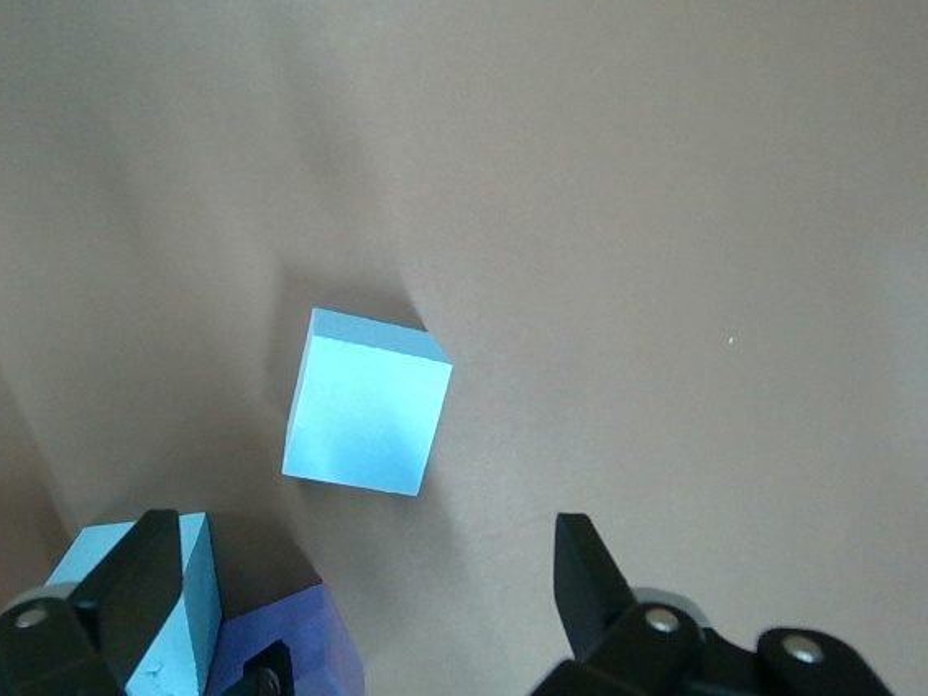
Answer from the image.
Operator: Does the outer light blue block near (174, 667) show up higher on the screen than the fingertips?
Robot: no
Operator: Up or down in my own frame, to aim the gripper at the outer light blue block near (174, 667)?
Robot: down
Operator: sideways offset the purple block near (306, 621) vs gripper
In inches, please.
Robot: left by 1.6 inches
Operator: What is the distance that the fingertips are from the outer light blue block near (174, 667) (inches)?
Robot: 6.7 inches
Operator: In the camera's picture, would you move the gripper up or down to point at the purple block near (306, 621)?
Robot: down
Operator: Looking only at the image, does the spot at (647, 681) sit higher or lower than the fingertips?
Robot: lower
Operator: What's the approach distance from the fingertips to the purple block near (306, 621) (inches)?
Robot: 5.4 inches
